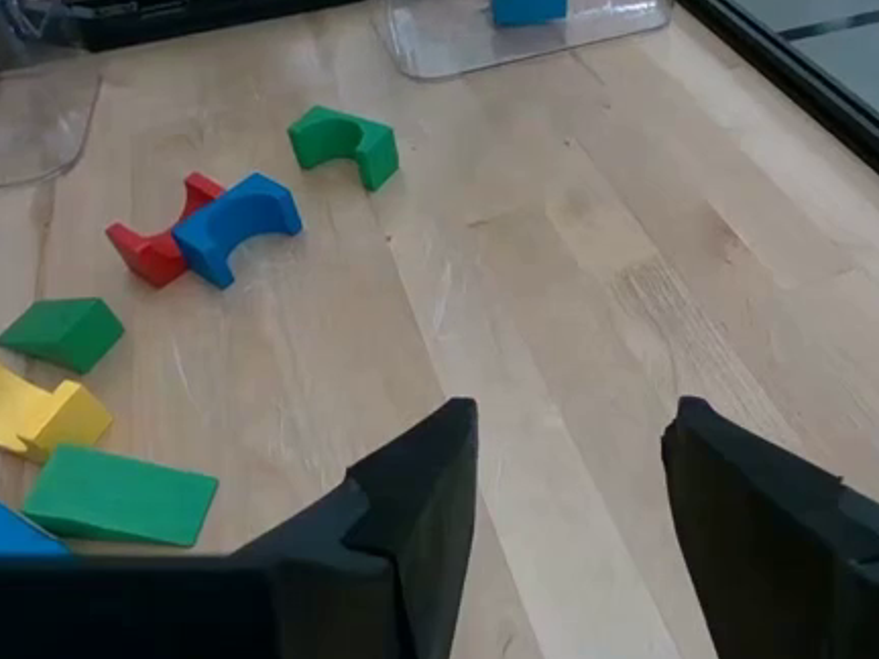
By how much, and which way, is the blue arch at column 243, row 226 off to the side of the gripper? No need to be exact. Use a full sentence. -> Centering the tool tip on the blue arch at column 243, row 226 calls for a sideways translation of 17 cm left.
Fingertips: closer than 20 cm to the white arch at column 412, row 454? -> No white arch in view, so I can't say.
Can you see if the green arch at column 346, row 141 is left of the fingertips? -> yes
